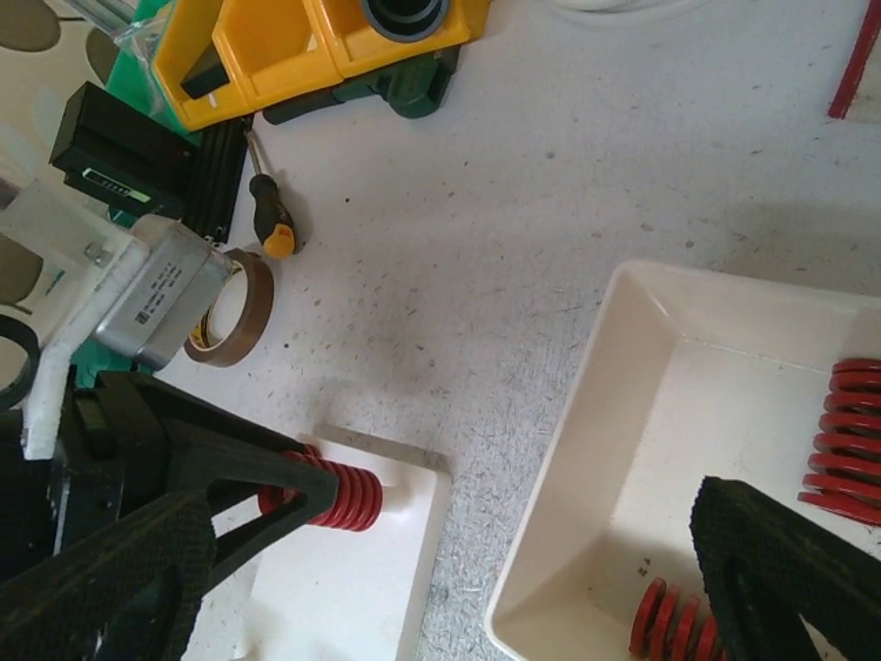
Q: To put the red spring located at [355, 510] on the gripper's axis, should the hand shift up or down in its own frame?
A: down
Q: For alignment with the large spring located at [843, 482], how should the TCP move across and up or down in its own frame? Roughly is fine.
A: right: 13 centimeters, down: 5 centimeters
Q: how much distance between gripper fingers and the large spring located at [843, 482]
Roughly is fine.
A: roughly 16 centimeters
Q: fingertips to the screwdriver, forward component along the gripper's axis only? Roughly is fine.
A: roughly 34 centimeters
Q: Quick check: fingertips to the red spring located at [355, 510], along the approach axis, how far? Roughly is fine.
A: roughly 10 centimeters
